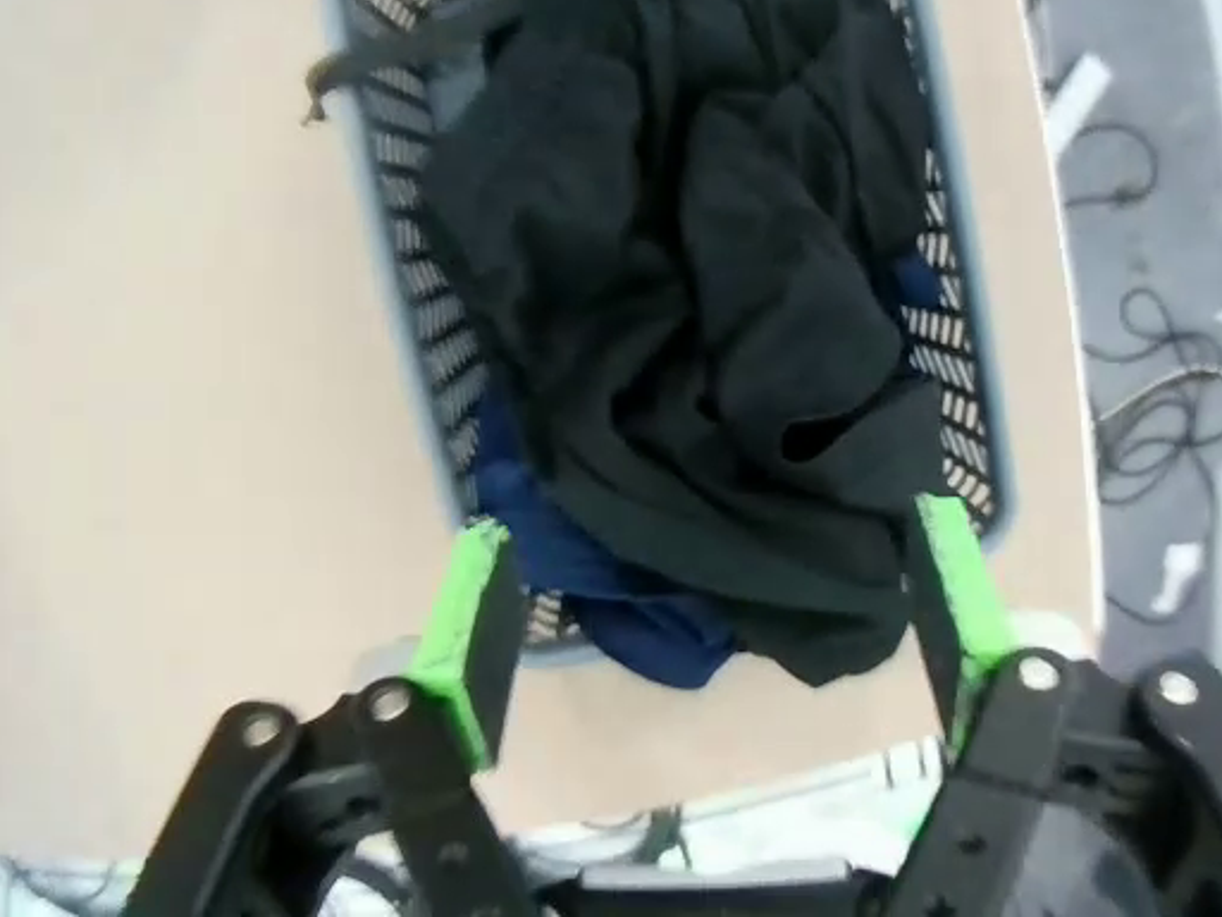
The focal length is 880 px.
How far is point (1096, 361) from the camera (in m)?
1.474
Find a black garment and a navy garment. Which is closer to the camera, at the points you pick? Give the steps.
Black garment: pixel (597, 163), depth ≈ 27.3 cm
Navy garment: pixel (667, 631), depth ≈ 32.5 cm
Compare the depths: 27.3 < 32.5
Closer to the camera: black garment
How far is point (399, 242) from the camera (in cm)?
31.1
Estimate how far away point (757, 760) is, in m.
0.493
